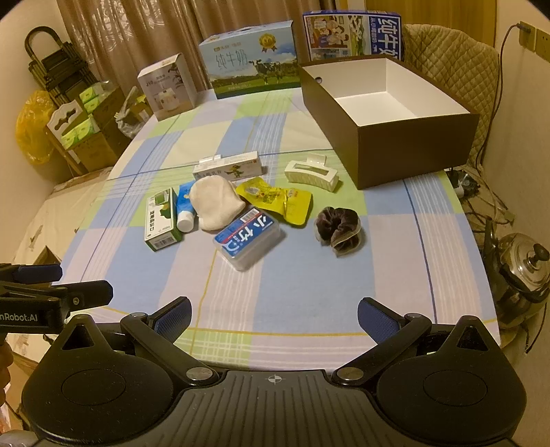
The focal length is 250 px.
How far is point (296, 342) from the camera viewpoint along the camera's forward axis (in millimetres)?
271

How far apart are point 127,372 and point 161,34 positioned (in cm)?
188.9

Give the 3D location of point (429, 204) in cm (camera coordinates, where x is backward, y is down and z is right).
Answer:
(-34.3, -5.2, 23.8)

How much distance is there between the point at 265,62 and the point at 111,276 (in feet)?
2.15

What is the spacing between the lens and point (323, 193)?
1.305 feet

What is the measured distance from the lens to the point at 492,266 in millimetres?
468

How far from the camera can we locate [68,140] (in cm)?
97.0

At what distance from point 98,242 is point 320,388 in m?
0.55

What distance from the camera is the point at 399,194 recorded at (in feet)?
1.20

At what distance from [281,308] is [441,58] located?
2.790 feet

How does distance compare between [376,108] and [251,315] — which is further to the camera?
[376,108]

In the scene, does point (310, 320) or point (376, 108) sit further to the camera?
point (376, 108)

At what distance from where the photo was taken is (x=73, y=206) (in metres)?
1.08

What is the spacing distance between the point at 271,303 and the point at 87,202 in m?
1.23

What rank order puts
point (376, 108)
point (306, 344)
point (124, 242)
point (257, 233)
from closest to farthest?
point (306, 344) < point (257, 233) < point (124, 242) < point (376, 108)

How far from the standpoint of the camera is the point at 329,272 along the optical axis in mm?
314

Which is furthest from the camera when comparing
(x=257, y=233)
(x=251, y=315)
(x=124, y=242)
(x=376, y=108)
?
(x=376, y=108)

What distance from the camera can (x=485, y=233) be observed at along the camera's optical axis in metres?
0.49

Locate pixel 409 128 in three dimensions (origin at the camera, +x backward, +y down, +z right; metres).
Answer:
(-0.303, -0.153, 0.190)

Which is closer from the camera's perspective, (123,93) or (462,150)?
(462,150)

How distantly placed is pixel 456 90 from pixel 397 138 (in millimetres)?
626

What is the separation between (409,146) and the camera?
1.076ft

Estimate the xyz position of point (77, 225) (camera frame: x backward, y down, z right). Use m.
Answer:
(-0.965, -0.061, -0.937)
